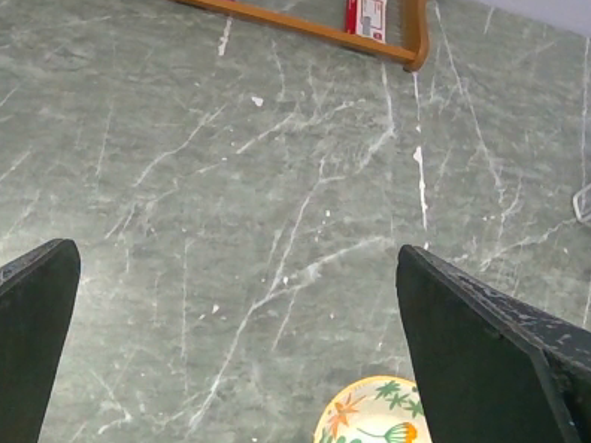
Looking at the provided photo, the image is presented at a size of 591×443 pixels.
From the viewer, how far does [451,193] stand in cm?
61.4

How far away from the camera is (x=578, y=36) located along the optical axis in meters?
0.825

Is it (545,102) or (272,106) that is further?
(545,102)

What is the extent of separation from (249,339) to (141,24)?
0.335m

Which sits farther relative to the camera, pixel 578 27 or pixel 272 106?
pixel 578 27

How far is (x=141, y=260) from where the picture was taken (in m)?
0.467

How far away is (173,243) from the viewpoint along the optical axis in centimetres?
48.4

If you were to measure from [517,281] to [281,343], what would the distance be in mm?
255

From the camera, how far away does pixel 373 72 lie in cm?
65.7

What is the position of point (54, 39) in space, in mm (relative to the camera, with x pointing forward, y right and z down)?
(532, -231, -175)

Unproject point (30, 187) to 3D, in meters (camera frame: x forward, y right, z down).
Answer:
(0.461, -0.218, -0.028)

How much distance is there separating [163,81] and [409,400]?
1.170ft

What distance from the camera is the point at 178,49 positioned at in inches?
22.73

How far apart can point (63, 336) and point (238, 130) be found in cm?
43.3

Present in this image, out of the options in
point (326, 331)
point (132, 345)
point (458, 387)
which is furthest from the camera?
point (326, 331)

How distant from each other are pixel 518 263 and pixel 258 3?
0.388 metres

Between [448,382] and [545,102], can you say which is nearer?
[448,382]

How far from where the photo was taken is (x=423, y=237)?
22.65 inches

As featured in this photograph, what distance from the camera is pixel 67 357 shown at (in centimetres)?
41.7

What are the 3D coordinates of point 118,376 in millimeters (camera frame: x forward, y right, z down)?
(423, -129, 113)

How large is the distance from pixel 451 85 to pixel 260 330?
0.387 m

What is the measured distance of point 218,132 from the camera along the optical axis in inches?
21.60

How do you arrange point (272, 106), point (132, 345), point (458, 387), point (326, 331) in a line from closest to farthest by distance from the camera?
point (458, 387) < point (132, 345) < point (326, 331) < point (272, 106)
